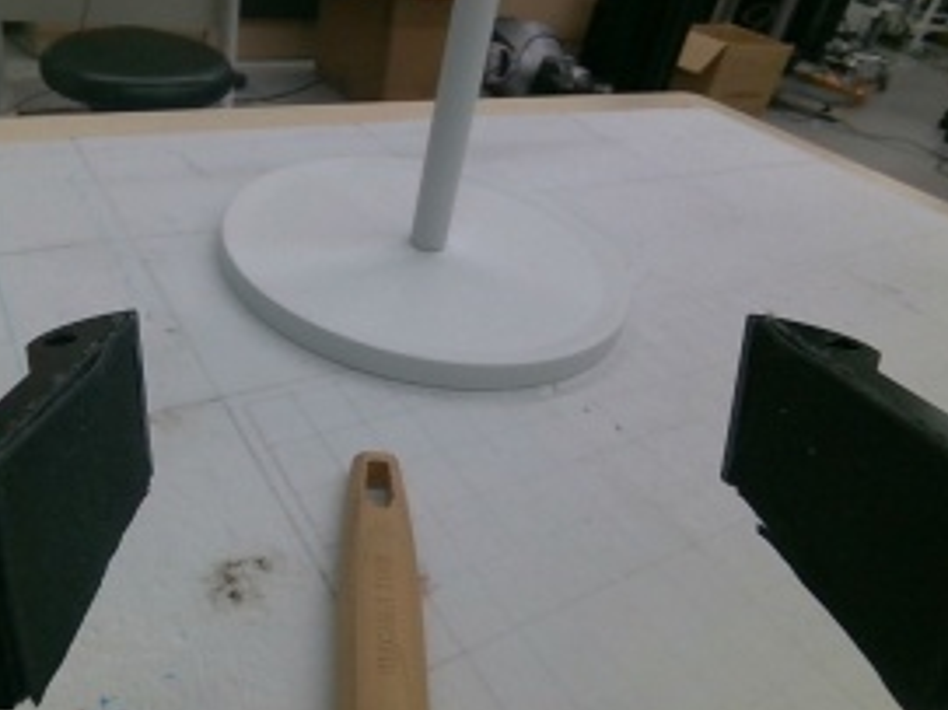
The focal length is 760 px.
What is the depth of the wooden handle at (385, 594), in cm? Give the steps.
True size ≈ 2.4 cm
Endpoints: (337, 594), (425, 594)
Size in the image = 425 - 337 = 88 px
Depth = focal length * true size / size in the image = 760 * 2.4 / 88 = 20.7 cm
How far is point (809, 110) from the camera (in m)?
3.240
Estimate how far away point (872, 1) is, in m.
4.015
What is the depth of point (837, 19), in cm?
337.2
